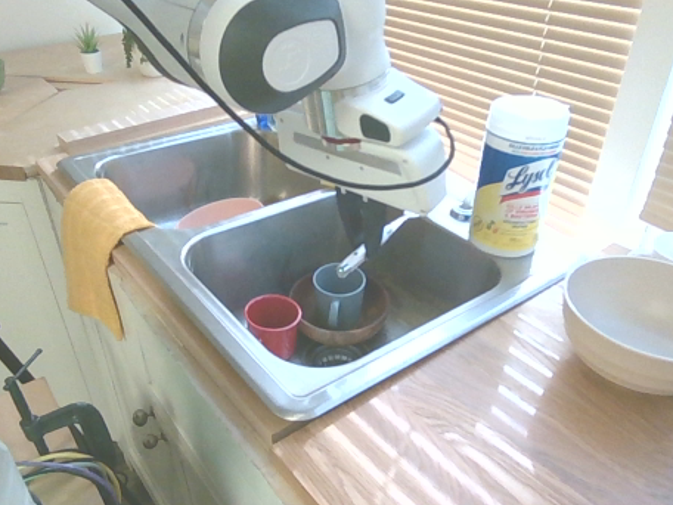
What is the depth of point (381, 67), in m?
0.494
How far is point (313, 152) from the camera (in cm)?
60.4
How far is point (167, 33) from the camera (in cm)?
45.6
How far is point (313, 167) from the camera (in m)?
0.619
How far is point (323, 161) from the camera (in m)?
0.600
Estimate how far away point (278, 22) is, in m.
0.400
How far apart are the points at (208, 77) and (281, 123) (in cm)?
18.1
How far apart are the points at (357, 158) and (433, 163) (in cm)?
8.2
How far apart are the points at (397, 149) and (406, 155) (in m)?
0.009
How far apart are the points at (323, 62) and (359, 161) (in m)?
0.138
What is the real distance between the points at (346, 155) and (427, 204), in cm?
9.9
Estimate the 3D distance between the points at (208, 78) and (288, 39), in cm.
7.1
